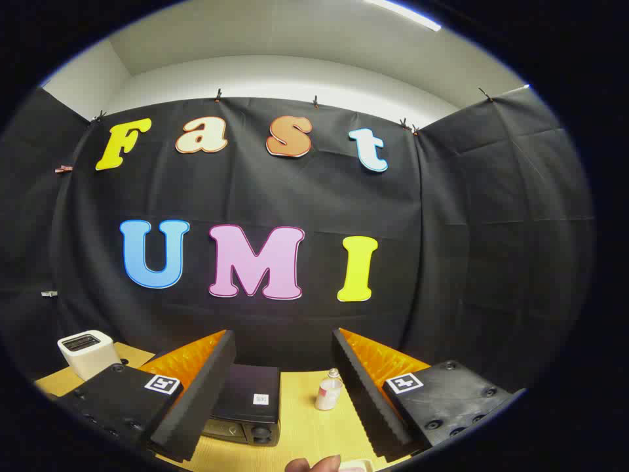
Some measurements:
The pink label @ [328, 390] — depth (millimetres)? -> I'd estimate 404 millimetres.
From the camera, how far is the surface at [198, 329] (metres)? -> The camera is 0.679 metres from the surface at [198, 329].
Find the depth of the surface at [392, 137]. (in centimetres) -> Maybe 103.7 centimetres.
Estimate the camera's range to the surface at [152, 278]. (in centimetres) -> It's roughly 65.1 centimetres from the lens.
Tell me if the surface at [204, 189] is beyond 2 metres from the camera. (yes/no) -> No.
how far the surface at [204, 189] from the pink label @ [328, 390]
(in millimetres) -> Estimated: 881 millimetres.
